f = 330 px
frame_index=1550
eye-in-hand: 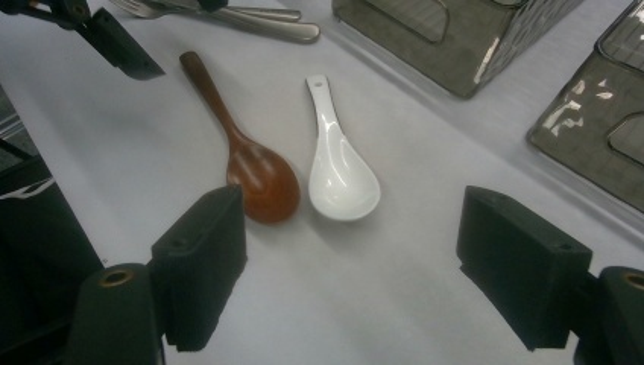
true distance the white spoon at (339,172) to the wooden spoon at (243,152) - 2.5 inches
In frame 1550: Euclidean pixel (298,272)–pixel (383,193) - 2.9 inches
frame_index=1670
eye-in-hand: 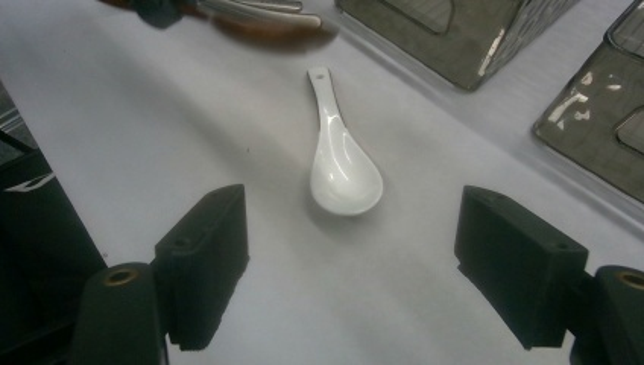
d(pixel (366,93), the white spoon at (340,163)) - 2.9 inches
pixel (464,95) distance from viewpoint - 9.6 inches
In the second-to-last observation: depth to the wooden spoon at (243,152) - 8.4 inches
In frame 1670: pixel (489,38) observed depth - 8.0 inches
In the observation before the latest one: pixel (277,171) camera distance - 8.1 inches
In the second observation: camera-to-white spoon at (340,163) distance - 8.2 inches
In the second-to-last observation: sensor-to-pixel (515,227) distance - 3.0 inches
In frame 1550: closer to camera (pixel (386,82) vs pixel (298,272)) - Pixel (298,272)
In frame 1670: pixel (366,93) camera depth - 9.8 inches
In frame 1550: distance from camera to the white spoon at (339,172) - 8.2 inches
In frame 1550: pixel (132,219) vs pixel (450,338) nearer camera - Pixel (450,338)
